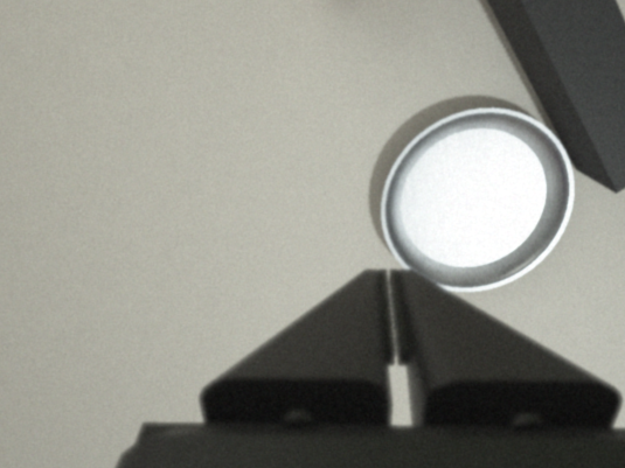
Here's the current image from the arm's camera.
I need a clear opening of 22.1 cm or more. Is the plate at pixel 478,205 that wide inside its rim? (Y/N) N
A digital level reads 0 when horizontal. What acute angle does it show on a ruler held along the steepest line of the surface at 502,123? 24 deg
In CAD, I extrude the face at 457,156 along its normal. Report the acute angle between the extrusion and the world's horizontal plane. 90 deg
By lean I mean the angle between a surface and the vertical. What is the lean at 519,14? 0 deg
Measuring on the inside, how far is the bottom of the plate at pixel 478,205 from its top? 1.0 cm
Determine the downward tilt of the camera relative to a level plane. 66 deg
